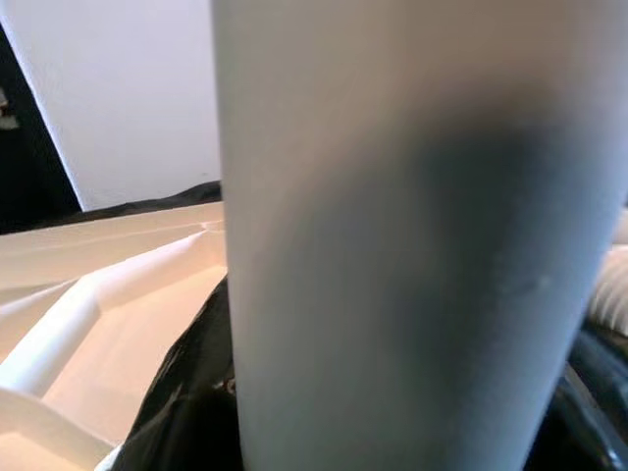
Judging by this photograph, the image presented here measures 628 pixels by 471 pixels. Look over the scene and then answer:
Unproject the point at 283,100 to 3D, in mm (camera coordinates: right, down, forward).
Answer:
(-5, -22, 67)

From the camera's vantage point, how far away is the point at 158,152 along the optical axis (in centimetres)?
57.3

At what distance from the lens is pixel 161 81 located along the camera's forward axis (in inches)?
21.46

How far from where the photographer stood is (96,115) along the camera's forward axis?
543 millimetres

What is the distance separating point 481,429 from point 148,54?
23.59 inches

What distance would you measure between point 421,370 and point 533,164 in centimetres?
2.7

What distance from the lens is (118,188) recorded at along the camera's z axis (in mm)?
578

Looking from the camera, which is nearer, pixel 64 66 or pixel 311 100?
pixel 311 100

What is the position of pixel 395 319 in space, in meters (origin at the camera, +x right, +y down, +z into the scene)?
(0.009, 0.010, 0.044)

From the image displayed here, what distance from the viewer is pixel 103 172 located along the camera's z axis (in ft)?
1.859

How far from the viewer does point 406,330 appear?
0.045m

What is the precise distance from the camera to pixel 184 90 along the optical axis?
55.4 cm

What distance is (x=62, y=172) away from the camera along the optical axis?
55.7cm

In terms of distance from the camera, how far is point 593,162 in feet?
0.155

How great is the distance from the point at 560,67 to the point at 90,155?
62.6cm

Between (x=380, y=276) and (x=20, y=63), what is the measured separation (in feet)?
2.110

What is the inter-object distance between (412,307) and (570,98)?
0.092ft

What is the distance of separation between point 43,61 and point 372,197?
62.9cm

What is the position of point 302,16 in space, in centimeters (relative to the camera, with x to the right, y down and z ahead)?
(-0.2, -3.3, 6.1)
